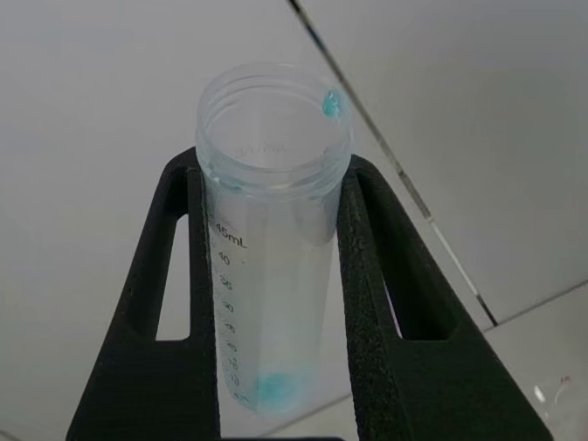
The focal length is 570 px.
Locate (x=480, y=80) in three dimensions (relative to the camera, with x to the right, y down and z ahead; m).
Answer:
(0.109, -0.083, 0.344)

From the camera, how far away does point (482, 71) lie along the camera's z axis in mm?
341

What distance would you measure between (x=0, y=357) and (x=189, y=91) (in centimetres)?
28.2

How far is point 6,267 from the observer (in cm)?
37.9

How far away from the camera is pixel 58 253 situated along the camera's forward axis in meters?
0.379

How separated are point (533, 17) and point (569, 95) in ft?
0.203

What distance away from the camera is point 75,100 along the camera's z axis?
12.31 inches

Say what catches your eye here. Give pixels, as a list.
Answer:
- clear plastic graduated test tube (273,242)

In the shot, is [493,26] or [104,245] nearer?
[493,26]

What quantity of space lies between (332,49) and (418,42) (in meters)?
0.048

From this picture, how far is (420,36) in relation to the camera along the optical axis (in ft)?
1.048

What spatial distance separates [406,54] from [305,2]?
0.221ft

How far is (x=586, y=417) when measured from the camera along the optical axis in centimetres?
43.7

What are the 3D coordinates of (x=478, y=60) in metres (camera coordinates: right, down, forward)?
(0.105, -0.093, 0.336)

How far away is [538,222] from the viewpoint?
1.404 feet

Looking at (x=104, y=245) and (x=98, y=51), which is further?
(x=104, y=245)

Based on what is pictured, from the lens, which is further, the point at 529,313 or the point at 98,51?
the point at 529,313

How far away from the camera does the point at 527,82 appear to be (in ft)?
1.151
